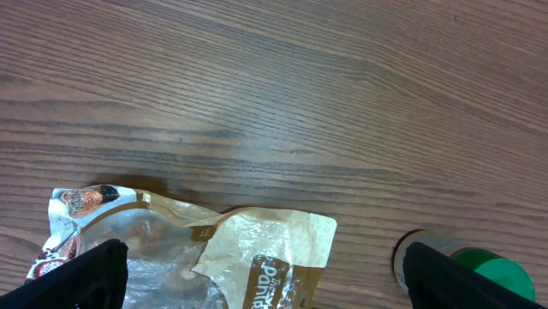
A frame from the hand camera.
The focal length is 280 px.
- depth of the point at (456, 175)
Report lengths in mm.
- Around 290 mm.
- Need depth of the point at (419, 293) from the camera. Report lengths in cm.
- Somewhere near 8.7 cm.
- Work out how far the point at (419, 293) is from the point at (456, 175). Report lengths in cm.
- Approximately 25.2 cm.
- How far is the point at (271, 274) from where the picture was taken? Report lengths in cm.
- Approximately 22.6 cm.
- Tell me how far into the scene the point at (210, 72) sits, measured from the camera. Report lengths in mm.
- Looks like 248 mm.
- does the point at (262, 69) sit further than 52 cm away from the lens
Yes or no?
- No.
